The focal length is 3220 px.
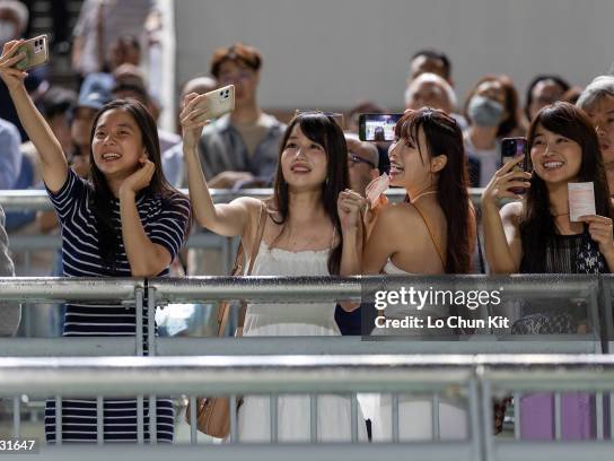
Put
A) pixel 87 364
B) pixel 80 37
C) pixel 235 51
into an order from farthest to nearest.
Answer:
pixel 80 37, pixel 235 51, pixel 87 364

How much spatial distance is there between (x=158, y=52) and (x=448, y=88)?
878 cm

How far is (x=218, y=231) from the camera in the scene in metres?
13.2

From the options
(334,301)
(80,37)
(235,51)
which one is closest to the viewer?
(334,301)

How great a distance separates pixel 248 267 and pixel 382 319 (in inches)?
56.7

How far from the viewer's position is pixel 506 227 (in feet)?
43.6

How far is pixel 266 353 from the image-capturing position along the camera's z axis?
36.8 feet

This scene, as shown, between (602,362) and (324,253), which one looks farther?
(324,253)

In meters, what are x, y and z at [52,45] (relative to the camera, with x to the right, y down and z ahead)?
(-2.88, -2.09, 36.37)

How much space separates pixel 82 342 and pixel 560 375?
3.59 m

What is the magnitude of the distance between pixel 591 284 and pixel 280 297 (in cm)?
111

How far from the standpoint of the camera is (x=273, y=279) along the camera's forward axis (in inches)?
450

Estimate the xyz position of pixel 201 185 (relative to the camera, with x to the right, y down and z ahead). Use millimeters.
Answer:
(-432, -182, 13147)

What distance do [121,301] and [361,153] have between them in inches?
166

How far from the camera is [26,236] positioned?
17.1 metres

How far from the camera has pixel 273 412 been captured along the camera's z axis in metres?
9.04

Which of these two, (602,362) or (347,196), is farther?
(347,196)

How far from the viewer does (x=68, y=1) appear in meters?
38.0

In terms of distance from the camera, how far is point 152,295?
11397 millimetres

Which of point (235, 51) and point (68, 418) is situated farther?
point (235, 51)

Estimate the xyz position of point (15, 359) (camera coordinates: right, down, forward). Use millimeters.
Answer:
(-765, 339, 8428)

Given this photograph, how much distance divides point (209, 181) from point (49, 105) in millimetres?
3856

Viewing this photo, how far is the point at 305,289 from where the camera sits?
1143 cm
